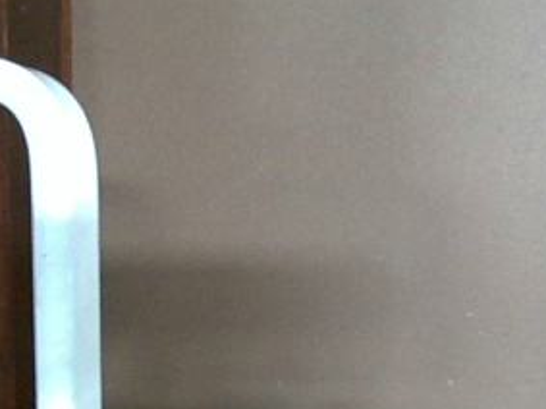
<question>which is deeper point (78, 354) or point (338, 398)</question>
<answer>Point (338, 398)</answer>
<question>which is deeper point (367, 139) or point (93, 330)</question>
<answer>Point (367, 139)</answer>
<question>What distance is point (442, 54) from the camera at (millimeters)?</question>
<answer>Around 264 millimetres</answer>
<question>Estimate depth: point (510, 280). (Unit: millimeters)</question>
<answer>Around 260 millimetres</answer>
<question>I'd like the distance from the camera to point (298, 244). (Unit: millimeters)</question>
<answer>Around 278 millimetres</answer>
